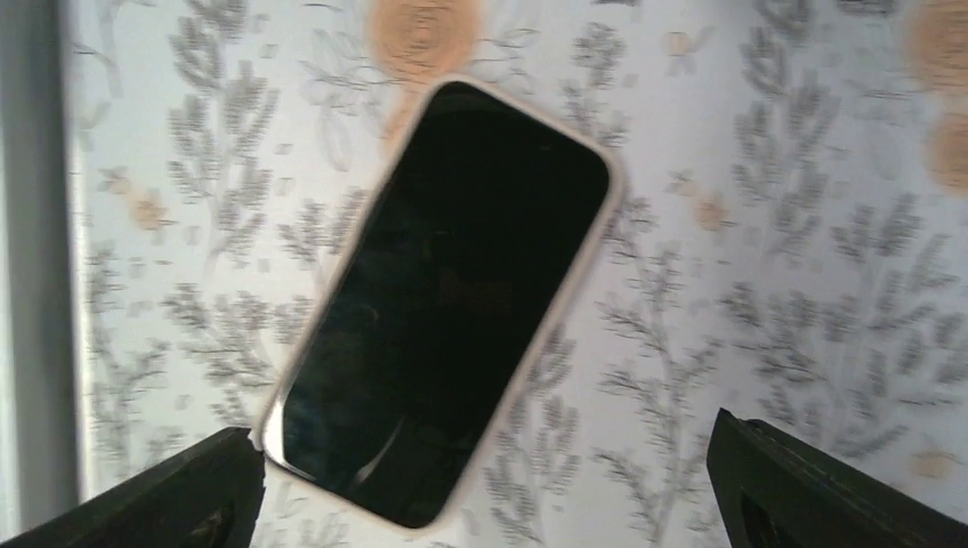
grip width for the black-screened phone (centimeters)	7.9
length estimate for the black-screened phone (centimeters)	15.8
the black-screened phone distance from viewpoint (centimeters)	17.7
